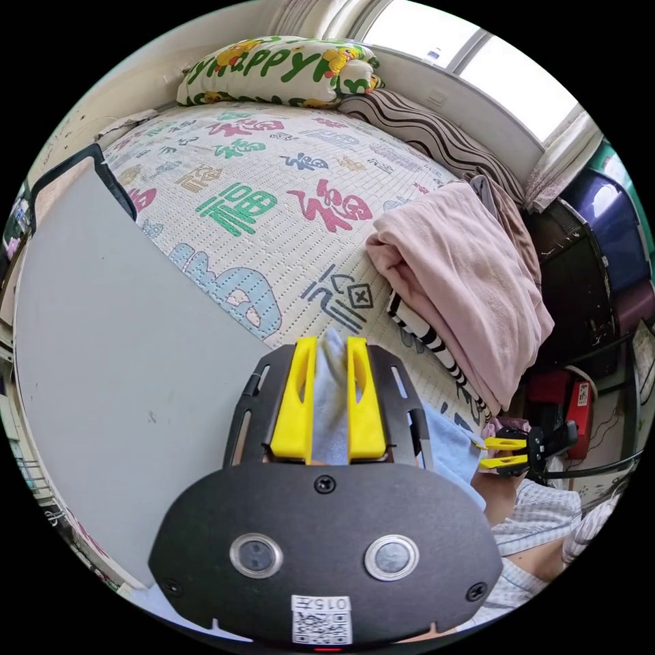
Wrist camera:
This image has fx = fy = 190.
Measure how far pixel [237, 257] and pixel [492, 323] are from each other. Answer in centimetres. Best guess: 32 centimetres.
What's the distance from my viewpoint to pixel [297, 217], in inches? 9 inches, roughly.
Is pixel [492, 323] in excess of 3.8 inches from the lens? Yes.
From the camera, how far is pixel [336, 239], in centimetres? About 24 centimetres from the camera.
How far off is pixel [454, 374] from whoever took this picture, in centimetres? Depth: 22 centimetres.
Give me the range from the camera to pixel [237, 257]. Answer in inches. Roughly 8 inches from the viewpoint.
